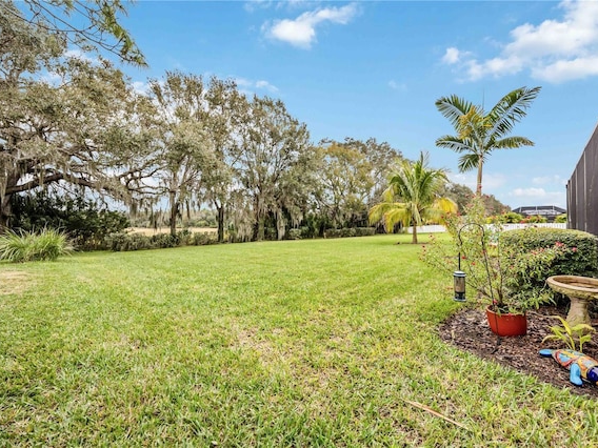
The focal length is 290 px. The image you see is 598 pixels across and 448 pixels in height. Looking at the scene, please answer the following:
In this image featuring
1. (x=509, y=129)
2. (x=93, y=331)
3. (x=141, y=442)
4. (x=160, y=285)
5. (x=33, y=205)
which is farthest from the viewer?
(x=33, y=205)

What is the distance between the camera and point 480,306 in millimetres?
3348

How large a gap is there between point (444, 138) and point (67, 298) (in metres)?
10.9

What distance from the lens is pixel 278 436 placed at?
56.4 inches

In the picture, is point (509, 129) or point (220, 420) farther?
point (509, 129)

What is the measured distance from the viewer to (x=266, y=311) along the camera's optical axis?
3.30m

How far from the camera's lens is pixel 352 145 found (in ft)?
78.4

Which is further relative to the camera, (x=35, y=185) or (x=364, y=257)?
(x=35, y=185)

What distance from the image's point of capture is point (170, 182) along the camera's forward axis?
1223 cm

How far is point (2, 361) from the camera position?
219cm

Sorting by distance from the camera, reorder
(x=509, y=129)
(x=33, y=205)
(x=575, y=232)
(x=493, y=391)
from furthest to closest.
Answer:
(x=33, y=205) > (x=509, y=129) > (x=575, y=232) > (x=493, y=391)

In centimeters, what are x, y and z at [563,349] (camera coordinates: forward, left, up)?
(209, -197, -93)

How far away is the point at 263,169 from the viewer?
17.0m

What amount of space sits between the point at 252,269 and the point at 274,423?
15.1ft

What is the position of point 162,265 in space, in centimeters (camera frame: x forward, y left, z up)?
(691, 321, -98)

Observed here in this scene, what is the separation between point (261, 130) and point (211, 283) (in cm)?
1374

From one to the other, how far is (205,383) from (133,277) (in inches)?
170

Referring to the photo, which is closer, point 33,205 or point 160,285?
point 160,285

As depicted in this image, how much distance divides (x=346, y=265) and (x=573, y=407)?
4.86m

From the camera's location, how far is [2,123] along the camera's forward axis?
26.2 feet

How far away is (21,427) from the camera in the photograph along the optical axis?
153 centimetres

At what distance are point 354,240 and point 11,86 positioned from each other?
13646mm

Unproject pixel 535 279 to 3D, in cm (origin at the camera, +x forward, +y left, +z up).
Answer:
(319, -267, -62)
